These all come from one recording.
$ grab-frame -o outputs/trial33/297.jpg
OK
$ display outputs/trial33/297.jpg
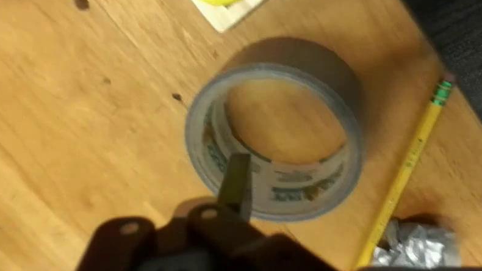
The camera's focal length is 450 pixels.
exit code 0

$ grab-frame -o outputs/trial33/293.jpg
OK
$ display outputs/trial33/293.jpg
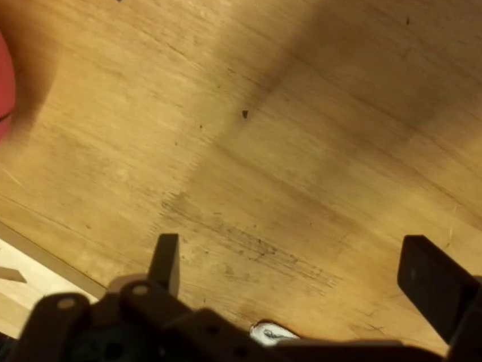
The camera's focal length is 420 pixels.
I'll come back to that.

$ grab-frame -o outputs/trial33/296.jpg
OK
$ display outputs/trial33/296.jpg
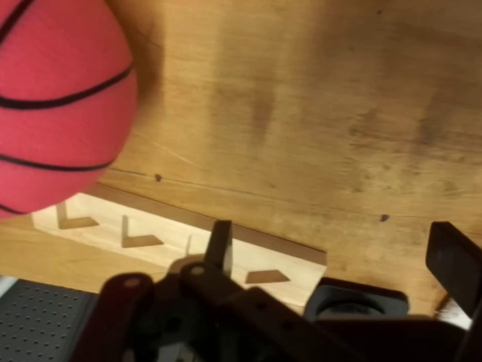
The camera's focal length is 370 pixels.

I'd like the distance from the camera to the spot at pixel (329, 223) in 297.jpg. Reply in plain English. The spot at pixel (329, 223) in 297.jpg sits about 29.9 cm away.
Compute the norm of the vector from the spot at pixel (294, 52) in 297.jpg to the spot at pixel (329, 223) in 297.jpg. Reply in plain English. Around 12.7 cm.
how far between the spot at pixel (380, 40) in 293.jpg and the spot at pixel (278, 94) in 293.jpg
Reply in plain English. Close to 5.8 cm.
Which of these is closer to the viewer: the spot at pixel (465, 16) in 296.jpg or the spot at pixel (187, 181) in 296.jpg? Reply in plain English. the spot at pixel (465, 16) in 296.jpg
